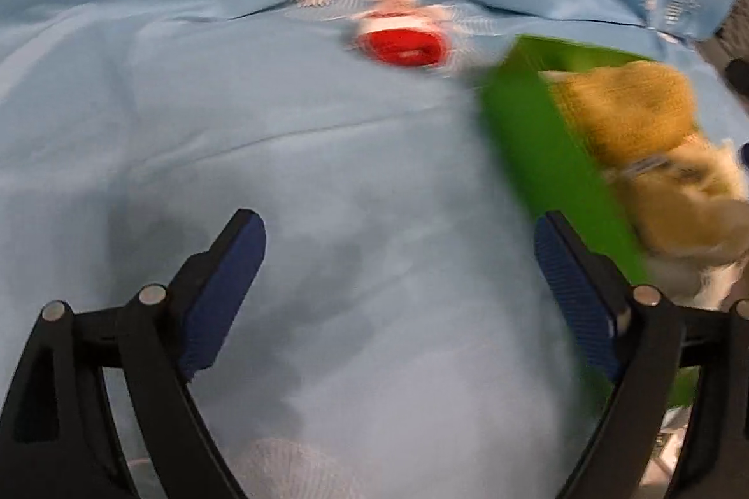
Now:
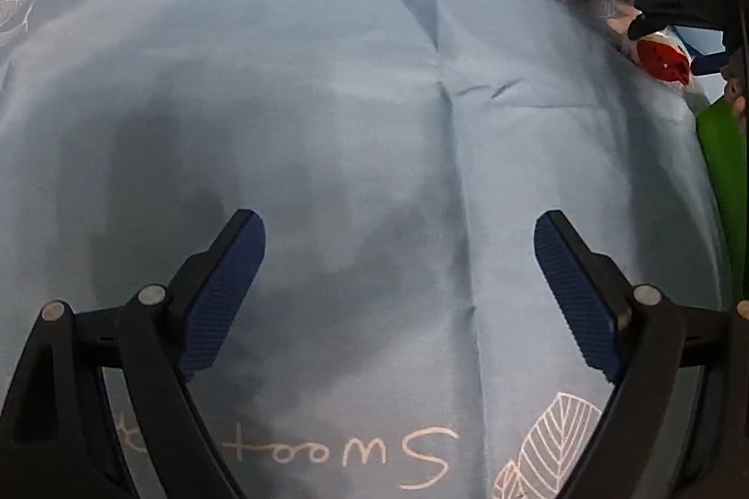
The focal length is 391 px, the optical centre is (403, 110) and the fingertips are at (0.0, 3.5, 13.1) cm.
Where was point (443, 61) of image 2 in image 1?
[135, 134]
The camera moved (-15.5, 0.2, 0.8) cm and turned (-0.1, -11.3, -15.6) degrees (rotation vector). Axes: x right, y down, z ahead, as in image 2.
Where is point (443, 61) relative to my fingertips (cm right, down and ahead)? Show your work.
In image 1: (135, 134)
Lens distortion: too large to triangulate
Depth ≈ 23.3 cm
Right of the camera = (x - centre x) × depth / focal length = (443 - 403) × 23.3 / 391 = 2.4 cm
Down from the camera = (y - centre y) × depth / focal length = (61 - 110) × 23.3 / 391 = -2.9 cm
Offset = (right, down, depth) - fingertips = (2.4, -2.9, 23.3) - (0.0, 3.5, 13.1) = (2.4, -6.4, 10.2) cm
If I closed now, would that point be between the fingertips? no
